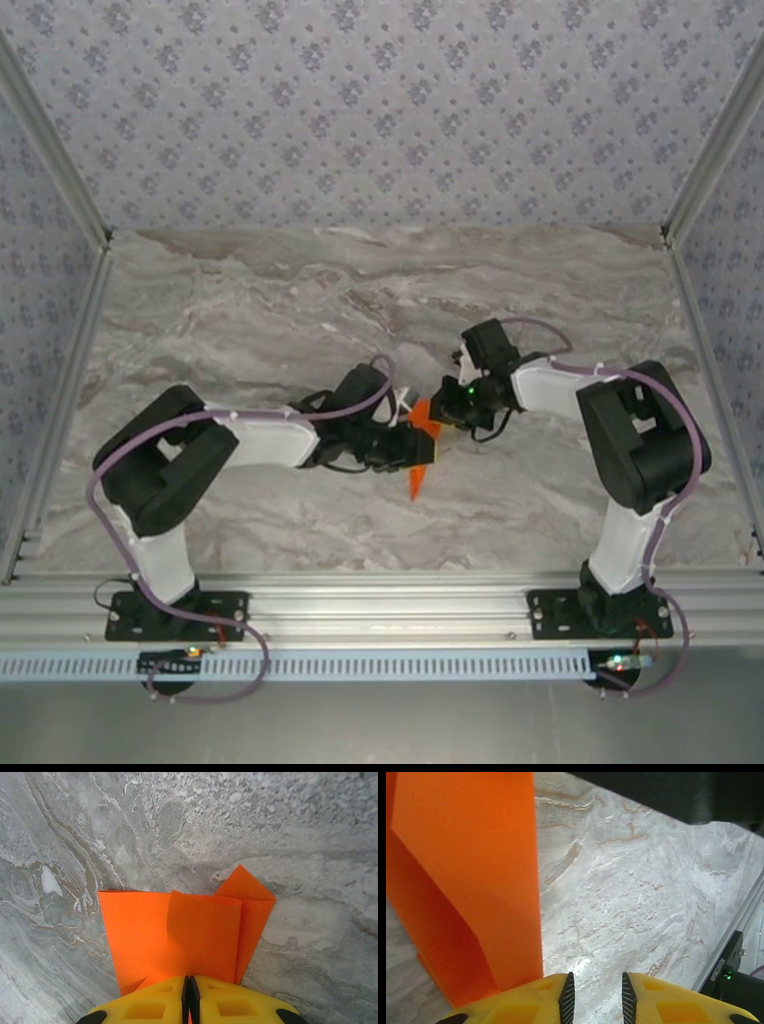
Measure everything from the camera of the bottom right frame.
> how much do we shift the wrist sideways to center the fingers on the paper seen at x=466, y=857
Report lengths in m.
Estimate: 0.041 m to the left.
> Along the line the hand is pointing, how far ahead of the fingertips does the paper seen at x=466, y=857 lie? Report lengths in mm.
Something like 9 mm.
